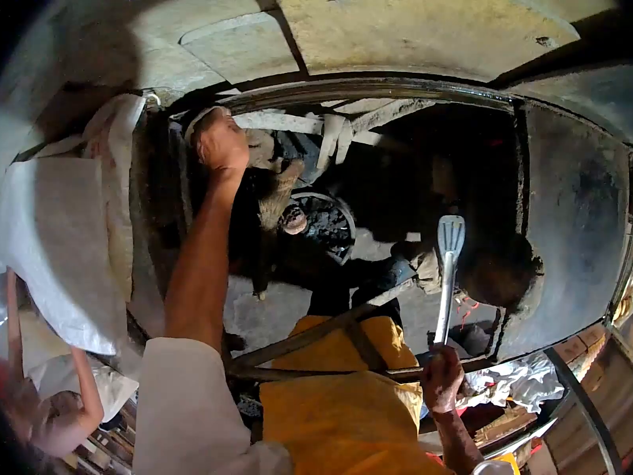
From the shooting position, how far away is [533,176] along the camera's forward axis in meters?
0.32

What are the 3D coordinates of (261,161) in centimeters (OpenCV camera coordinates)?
(-15.5, -20.9, 64.1)

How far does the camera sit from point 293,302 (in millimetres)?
1185

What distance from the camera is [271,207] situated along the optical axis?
83.9 cm

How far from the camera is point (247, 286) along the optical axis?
1227 millimetres

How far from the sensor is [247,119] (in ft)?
1.49

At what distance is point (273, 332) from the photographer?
1300mm

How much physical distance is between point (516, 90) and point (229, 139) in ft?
1.73

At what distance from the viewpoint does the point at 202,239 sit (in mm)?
311

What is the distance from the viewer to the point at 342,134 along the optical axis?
553 mm

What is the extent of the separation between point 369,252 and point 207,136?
94.7 centimetres

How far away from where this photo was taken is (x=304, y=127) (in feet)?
1.68

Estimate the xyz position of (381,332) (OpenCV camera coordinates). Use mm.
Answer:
(180, 268, 627)

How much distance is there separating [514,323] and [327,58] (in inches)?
24.70

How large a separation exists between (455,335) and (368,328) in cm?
90.4

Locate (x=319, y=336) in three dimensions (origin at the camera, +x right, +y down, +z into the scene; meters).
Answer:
(0.005, 0.274, 0.634)

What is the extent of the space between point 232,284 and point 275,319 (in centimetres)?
29.8

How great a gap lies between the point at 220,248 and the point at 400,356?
20.32 inches
